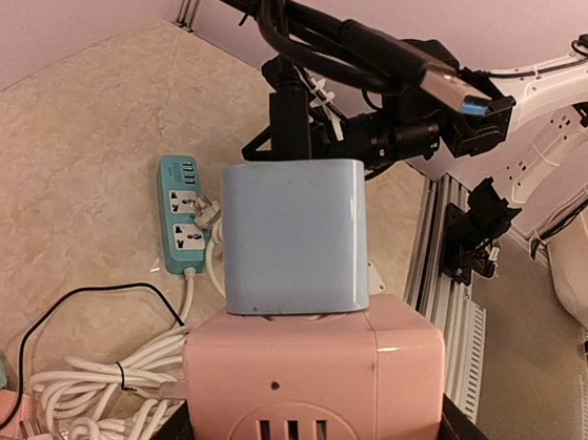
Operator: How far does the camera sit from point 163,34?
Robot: about 27.6 inches
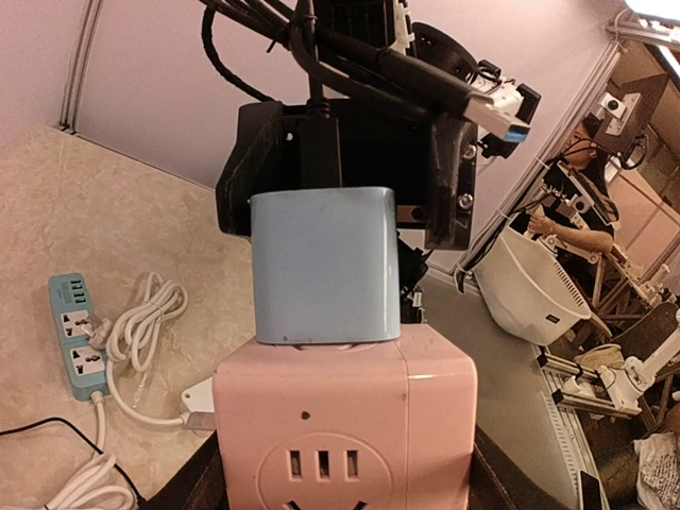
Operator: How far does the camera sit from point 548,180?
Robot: about 30.4 inches
